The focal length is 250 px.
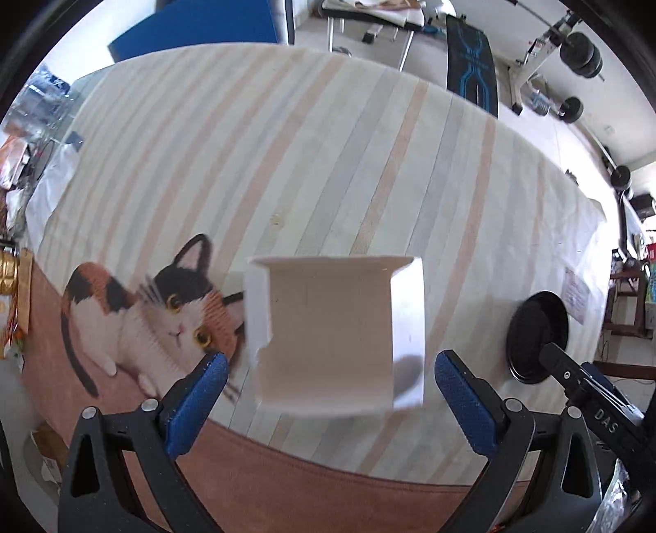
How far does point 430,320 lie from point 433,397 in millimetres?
67

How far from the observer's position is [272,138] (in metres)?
0.190

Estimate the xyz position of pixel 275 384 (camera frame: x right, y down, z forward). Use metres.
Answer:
(-0.024, 0.046, 0.099)

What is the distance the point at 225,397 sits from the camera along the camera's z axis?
0.583 ft

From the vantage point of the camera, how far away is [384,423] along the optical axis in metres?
0.179

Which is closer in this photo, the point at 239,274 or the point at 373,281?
the point at 373,281

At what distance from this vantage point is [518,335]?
0.176m

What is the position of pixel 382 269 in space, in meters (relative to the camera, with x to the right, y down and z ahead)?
(0.022, -0.003, 0.103)

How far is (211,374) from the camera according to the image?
0.288 feet

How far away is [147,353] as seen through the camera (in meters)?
0.177

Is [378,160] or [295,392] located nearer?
[295,392]

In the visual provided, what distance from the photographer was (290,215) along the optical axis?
0.613 feet

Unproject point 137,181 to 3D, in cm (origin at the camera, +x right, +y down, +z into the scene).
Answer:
(-19.5, -9.6, 18.5)

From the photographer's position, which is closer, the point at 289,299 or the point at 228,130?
the point at 289,299

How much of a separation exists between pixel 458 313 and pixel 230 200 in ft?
0.679

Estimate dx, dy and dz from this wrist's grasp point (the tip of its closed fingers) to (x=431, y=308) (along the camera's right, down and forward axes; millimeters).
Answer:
(80, -10, 55)

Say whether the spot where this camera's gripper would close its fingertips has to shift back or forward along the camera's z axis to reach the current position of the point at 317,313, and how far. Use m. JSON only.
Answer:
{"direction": "back", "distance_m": 0.030}

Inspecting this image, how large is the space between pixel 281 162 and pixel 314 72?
11.8cm

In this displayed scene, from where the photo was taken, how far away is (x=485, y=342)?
18.5 cm

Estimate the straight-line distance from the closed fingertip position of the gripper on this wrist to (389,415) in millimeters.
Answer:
105

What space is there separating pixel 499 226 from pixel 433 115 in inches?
4.88

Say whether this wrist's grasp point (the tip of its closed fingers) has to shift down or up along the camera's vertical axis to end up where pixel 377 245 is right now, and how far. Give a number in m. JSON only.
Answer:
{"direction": "up", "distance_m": 0.058}

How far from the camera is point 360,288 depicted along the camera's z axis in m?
0.101

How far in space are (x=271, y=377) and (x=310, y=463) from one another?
14.4 cm

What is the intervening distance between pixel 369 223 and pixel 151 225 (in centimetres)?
19.3
